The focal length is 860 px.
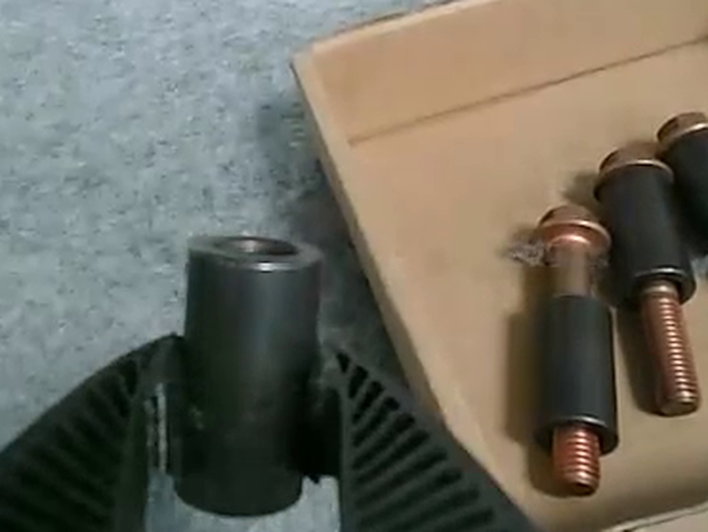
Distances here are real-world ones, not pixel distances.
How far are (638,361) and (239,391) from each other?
0.121 metres

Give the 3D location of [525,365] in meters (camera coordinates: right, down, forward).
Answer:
(0.041, 0.023, 0.212)

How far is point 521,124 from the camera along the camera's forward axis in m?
0.264

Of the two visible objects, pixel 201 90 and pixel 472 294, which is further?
pixel 201 90

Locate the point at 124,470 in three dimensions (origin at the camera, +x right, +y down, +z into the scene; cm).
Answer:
(-2.6, 2.3, 10.0)

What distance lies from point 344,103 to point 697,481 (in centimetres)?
13.6

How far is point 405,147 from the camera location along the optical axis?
10.34 inches

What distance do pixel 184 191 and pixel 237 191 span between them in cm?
1.7

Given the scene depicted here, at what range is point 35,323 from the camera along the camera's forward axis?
0.236m

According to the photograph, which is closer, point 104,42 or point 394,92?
point 394,92

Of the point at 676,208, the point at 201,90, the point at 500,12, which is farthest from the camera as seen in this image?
the point at 201,90

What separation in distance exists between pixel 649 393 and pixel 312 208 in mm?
104

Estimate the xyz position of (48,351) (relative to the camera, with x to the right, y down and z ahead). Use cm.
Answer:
(-8.2, 2.3, 23.0)

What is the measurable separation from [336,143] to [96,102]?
126mm

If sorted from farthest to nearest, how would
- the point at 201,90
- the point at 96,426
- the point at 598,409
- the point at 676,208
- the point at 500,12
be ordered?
the point at 201,90 > the point at 500,12 > the point at 676,208 > the point at 598,409 > the point at 96,426

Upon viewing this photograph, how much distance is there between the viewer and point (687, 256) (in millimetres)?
215

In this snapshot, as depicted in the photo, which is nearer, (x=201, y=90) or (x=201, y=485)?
(x=201, y=485)

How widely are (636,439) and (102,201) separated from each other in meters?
0.166

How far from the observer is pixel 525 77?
0.271 metres

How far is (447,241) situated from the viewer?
23.8cm

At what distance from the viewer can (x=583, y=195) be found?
0.801 feet

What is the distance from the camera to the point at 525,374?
8.30 inches

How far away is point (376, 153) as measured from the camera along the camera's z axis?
263mm
